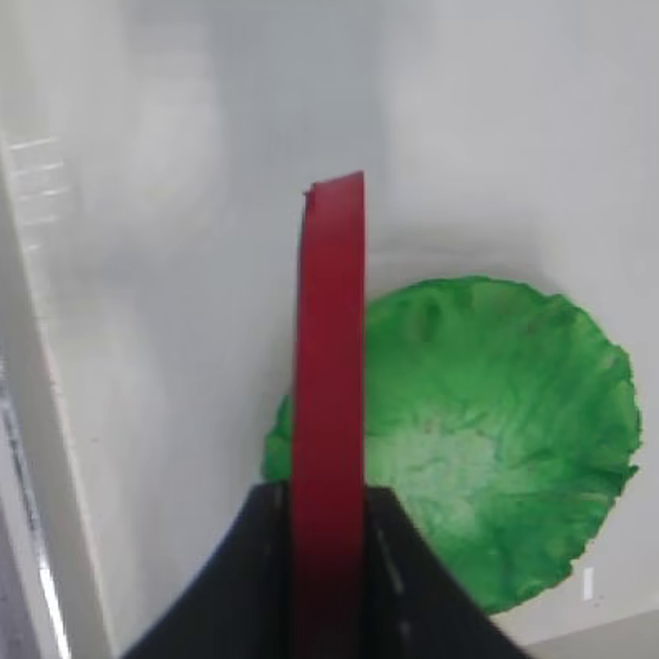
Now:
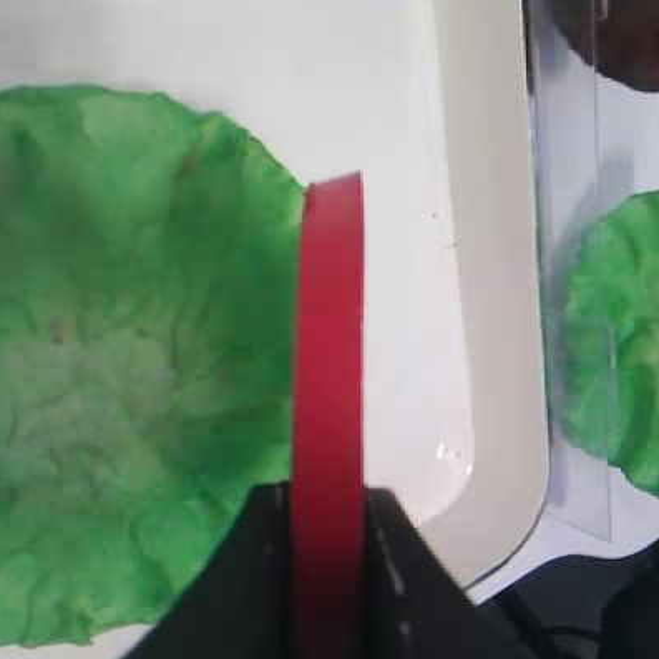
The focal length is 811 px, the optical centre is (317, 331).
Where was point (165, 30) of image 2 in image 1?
[529, 225]
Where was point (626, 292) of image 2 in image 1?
out of view
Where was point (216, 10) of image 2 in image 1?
[568, 212]
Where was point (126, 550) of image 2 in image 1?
hidden
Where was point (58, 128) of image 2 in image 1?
[455, 303]
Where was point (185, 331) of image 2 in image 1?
[509, 434]
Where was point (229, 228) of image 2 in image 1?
[553, 369]
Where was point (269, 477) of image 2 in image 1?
[552, 545]
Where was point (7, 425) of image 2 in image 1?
[388, 478]
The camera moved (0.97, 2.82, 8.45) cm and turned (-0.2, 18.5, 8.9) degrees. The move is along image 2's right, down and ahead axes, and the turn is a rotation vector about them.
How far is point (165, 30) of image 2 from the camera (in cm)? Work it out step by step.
Same point in image 1: (529, 225)
Lens distortion: small
Without the rotation = (529, 225) rotated by (0.2, -18.5, -8.9) degrees = (245, 214)
Shift in y = 214 - 30 = 184 px
Pixels from centre = 214 - 331 = -117 px
Depth = (focal length × move down - pixels from centre × move ahead) / shift = (811 × 2.82 - (-117) × 8.45) / 184 = (2287.02 - (-988.65)) / 184 = 3275.67 / 184 = 17.8 cm
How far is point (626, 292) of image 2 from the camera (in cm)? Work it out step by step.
Same point in image 1: out of view, so can't triangulate
Depth by eye ≈ 26.6 cm
